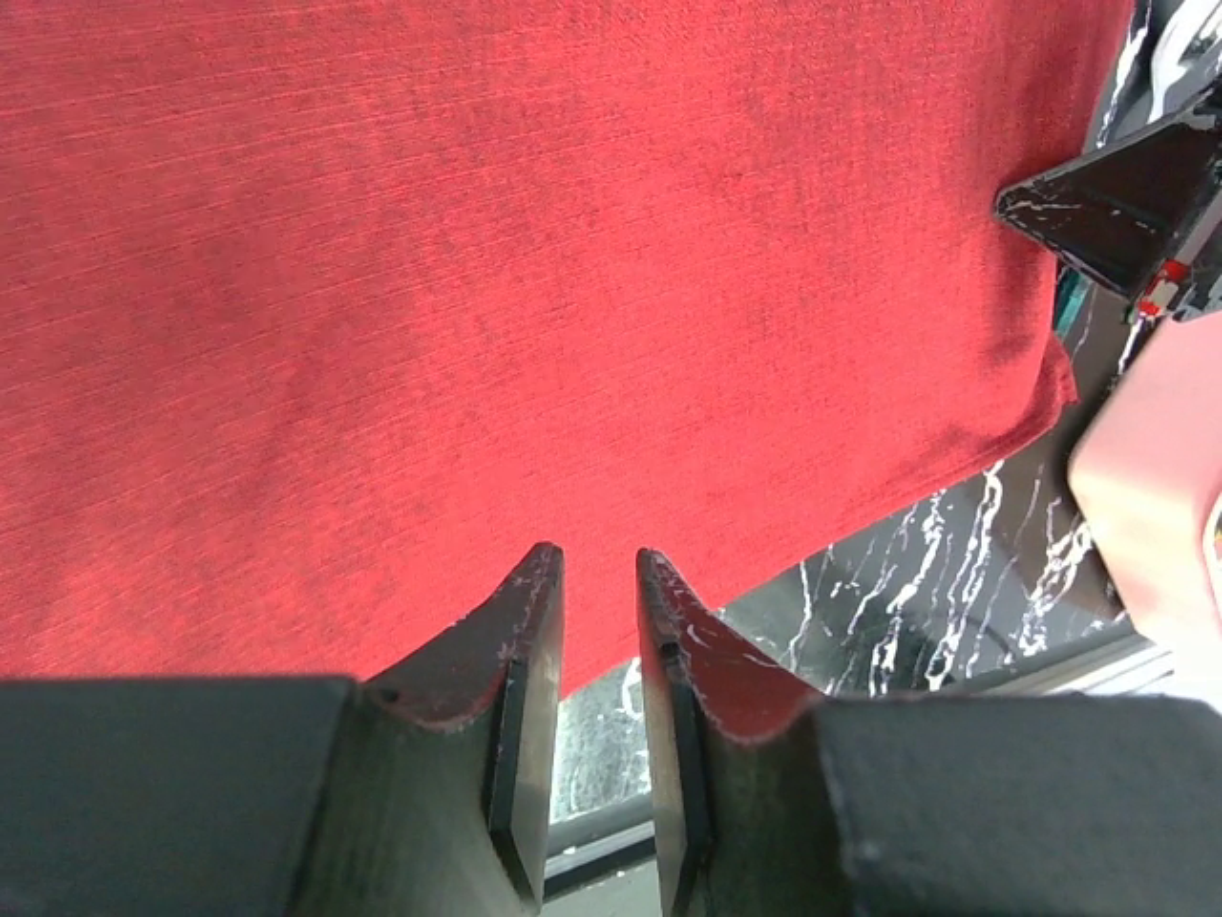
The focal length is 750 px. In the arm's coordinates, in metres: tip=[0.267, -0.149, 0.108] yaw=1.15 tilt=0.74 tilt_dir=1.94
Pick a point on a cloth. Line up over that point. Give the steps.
Cloth: pixel (392, 295)
Going straight down, the gripper lands at: (434, 431)
Gap right in the picture ~ -0.009 m
Gap up in the picture ~ 0.041 m
Picture right, in the arm's axes = (cos(yaw), sin(yaw)) = (cos(1.15), sin(1.15)) = (0.408, 0.913)
Picture up, in the arm's axes = (-sin(yaw), cos(yaw)) = (-0.913, 0.408)
Move = gap right * picture right + gap up * picture up = -0.009 * (0.408, 0.913) + 0.041 * (-0.913, 0.408) = (-0.041, 0.009) m
Goal = tip + move = (0.267, -0.149) + (-0.041, 0.009) = (0.226, -0.140) m
Length of the move = sqrt((-0.041)**2 + 0.009**2) = 0.042 m
Lined up before moving (within 0.02 m)? 0.042 >= 0.02, so no
